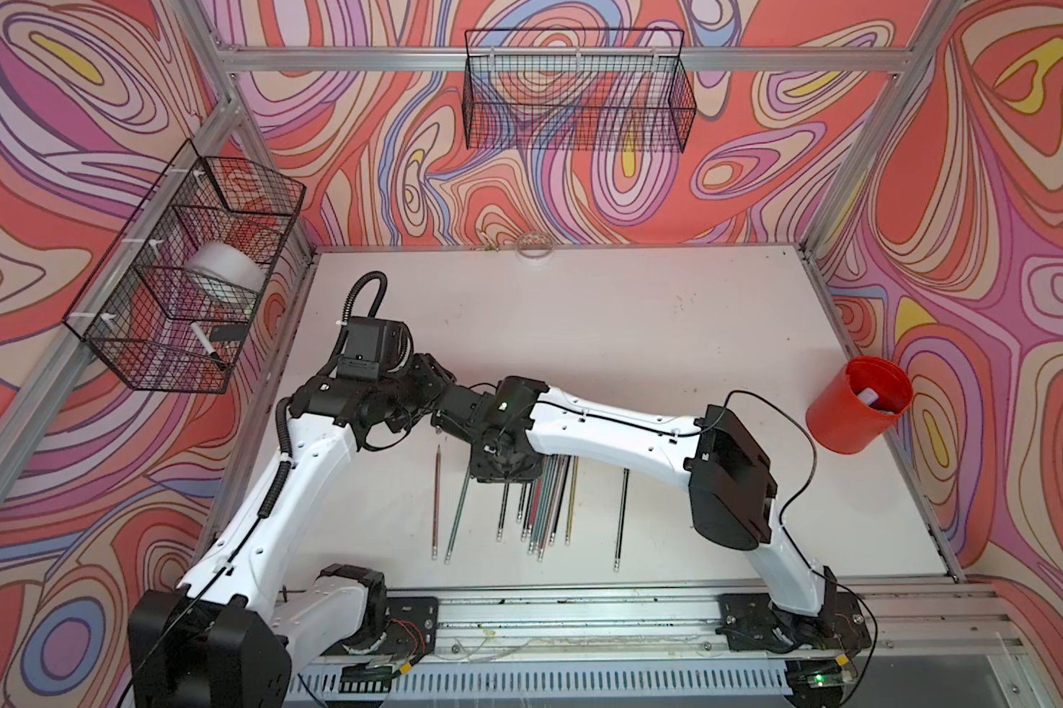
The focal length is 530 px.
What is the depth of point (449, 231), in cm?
122.6
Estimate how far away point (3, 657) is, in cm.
55.4
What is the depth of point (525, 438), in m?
0.577
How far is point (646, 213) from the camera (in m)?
1.201
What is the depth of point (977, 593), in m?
0.792
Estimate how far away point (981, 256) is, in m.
0.786
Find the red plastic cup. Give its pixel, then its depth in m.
(850, 413), 0.823 m
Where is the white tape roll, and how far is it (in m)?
(228, 262), 0.752 m
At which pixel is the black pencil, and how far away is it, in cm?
(624, 493), 87.1 cm
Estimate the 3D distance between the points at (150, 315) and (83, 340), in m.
0.118
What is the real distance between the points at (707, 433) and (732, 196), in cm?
78.0
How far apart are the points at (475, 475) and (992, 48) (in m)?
0.971
